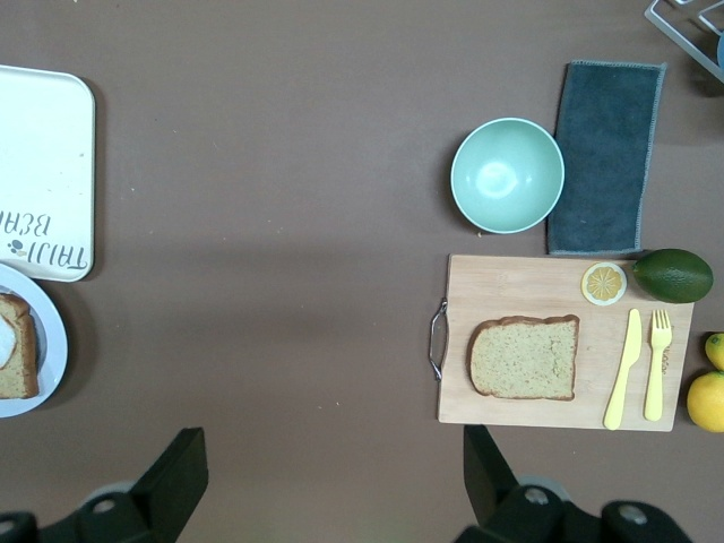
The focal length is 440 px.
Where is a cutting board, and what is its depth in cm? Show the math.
Pixel: (489, 287)
Edges: (447, 337), (686, 347)
Span in pixels = √((686 - 447)² + (347 - 337)²) = 239 px
Real span ≈ 32.4 cm
Distance from the camera = focal length × real span / span in pixels = 440 × 32.4 / 239 = 59.6 cm
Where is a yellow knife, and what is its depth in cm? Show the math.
Pixel: (631, 347)
Edges: (611, 429), (639, 314)
Span in pixels = √((639 - 611)² + (429 - 314)²) = 118 px
Real span ≈ 16.6 cm
Distance from the camera = focal length × real span / span in pixels = 440 × 16.6 / 118 = 61.9 cm
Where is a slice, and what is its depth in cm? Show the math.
Pixel: (522, 355)
Edges: (470, 357), (574, 357)
Span in pixels = 574 - 470 = 104 px
Real span ≈ 13.6 cm
Distance from the camera = focal length × real span / span in pixels = 440 × 13.6 / 104 = 57.5 cm
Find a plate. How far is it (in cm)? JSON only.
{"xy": [16, 283], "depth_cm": 56.5}
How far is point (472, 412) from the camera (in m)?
0.606
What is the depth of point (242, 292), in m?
0.589
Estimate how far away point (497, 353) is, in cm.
58.3
